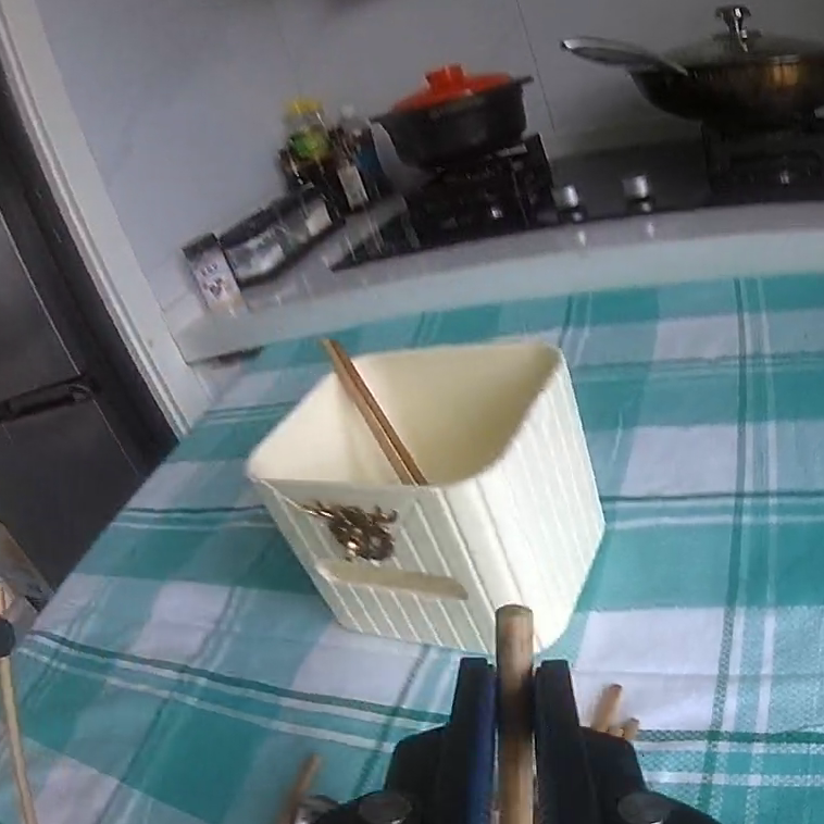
* **the cream utensil holder physical width:** 18 cm
* **farther item, the cream utensil holder vs the wok at (x=740, y=78):** the wok
* **nearer of the fridge and the black pot at (x=445, y=133):** the black pot
* **Distance (the cream utensil holder at (x=506, y=520), the black pot at (x=445, y=133)):** 76 cm
